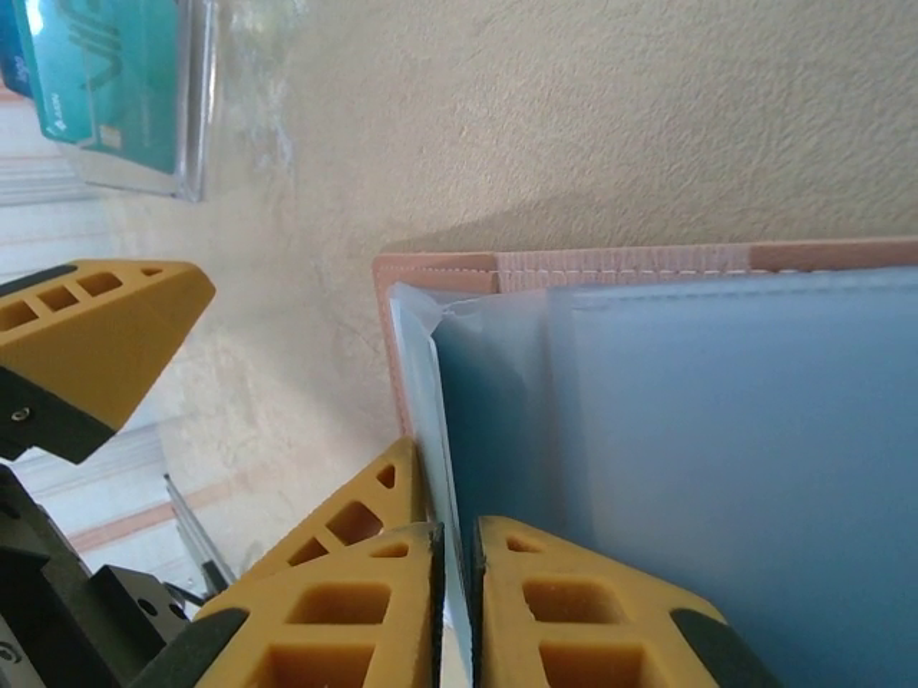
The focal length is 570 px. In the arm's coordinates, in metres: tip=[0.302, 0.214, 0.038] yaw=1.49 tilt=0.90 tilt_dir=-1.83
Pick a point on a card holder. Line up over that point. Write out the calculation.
Card holder: at (689, 430)
Going straight down, the gripper lands at: (550, 497)
Error right in the image ≈ 0.024 m
Error up in the image ≈ 0.024 m
Image right, in the arm's axes = (cos(yaw), sin(yaw)) = (cos(1.49), sin(1.49)) = (0.081, 0.997)
Image up, in the arm's axes = (-sin(yaw), cos(yaw)) = (-0.997, 0.081)
Move = error right · image right + error up · image up = 0.024 · (0.081, 0.997) + 0.024 · (-0.997, 0.081) = (-0.022, 0.026) m
Target = tip + move = (0.302, 0.214) + (-0.022, 0.026) = (0.280, 0.240) m
Distance to move = √((-0.022)² + 0.026²) = 0.034 m
Lined up before the move (within 0.02 m)? 0.034 ≥ 0.02, so no
